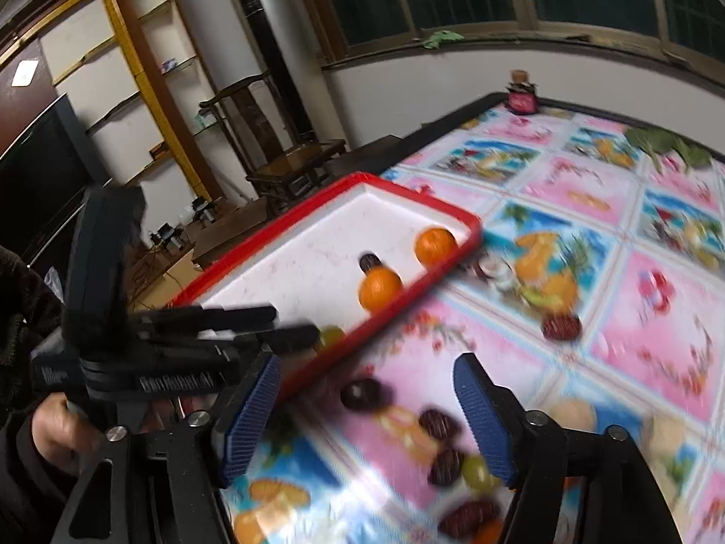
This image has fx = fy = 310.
1. In this image, is the orange near (436, 245) narrower than 2 cm? True or false?
false
2. Which is farther away in this picture, the orange near (436, 245) or the dark wrinkled date near (444, 473)? Use a full sentence.
Comparing the orange near (436, 245) with the dark wrinkled date near (444, 473), the object at greater depth is the orange.
